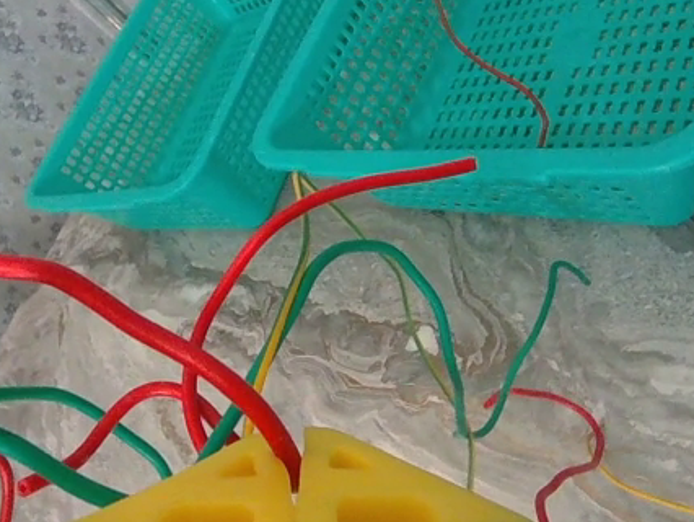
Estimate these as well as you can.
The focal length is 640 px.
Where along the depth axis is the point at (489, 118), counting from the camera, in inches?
approximately 17.2 in
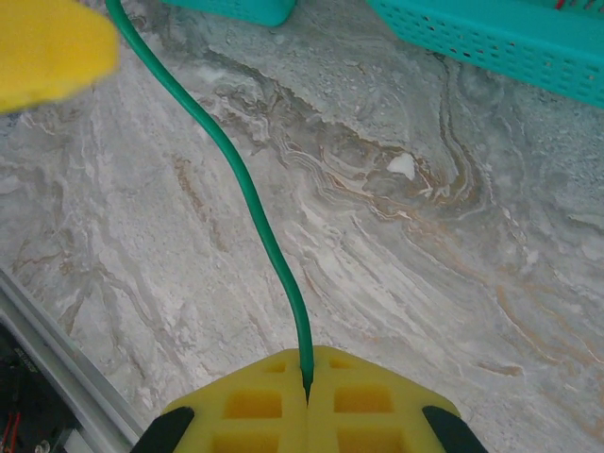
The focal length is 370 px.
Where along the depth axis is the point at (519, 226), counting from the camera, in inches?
approximately 9.2 in
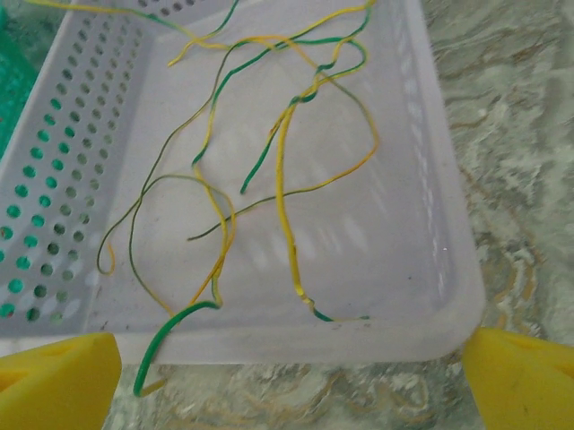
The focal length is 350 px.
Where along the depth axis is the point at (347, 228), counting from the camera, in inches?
approximately 7.9 in
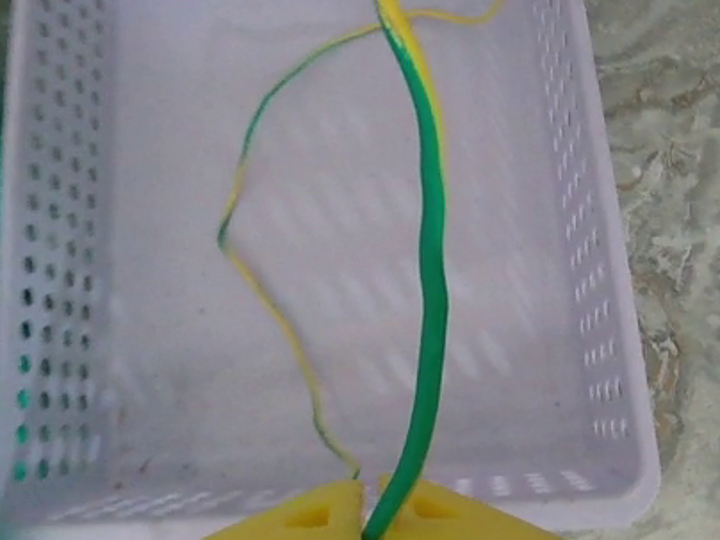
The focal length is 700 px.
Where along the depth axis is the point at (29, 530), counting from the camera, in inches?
approximately 10.5 in
